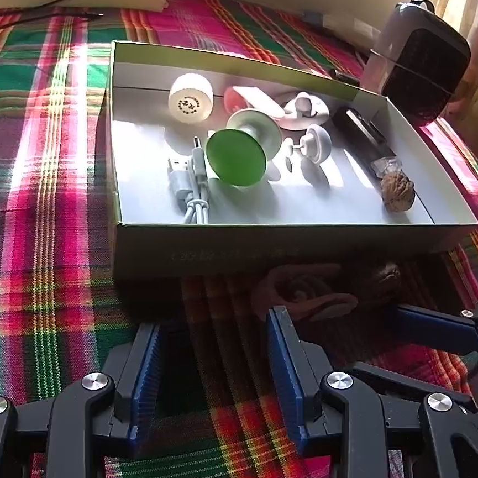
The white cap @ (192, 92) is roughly 2.6 cm across.
